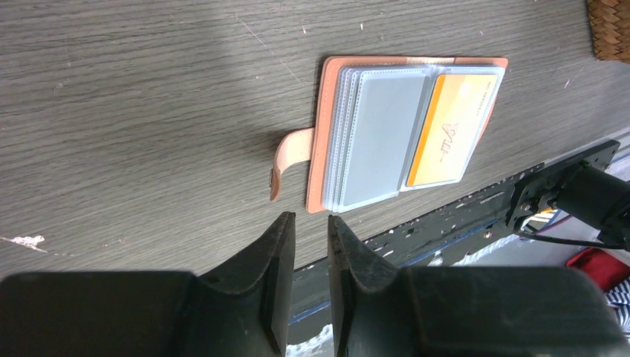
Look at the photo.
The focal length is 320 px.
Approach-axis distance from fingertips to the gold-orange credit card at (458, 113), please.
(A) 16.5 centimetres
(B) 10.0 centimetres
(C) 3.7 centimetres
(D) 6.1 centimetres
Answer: (B) 10.0 centimetres
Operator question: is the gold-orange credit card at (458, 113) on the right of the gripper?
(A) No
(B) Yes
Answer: (B) Yes
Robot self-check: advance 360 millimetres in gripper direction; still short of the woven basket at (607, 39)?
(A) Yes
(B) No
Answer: (B) No
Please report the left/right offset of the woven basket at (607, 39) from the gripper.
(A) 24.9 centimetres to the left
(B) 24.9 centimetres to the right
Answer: (B) 24.9 centimetres to the right
